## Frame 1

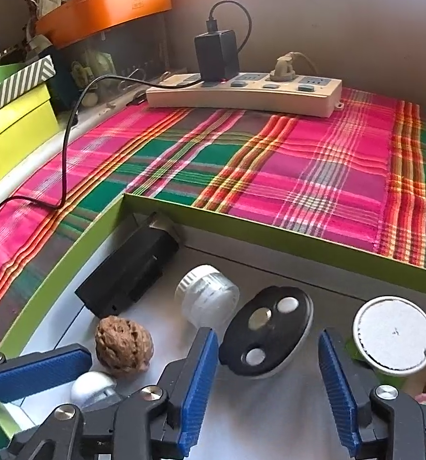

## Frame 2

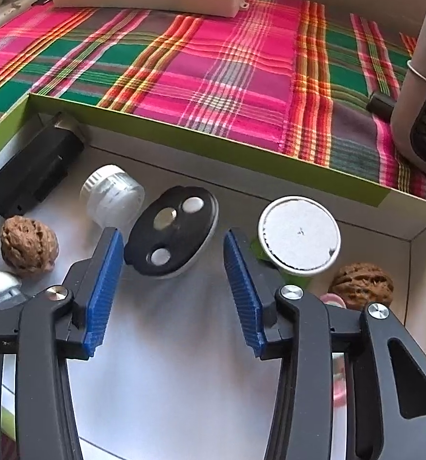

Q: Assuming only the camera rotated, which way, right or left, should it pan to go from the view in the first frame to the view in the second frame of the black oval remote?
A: Right.
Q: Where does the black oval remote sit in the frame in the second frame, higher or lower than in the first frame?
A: Higher.
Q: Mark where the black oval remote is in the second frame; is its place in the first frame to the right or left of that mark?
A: Right.
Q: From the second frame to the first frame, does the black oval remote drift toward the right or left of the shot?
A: Right.
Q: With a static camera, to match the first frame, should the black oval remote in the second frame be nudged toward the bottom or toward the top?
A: Toward the bottom.
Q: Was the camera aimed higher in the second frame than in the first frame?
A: No.
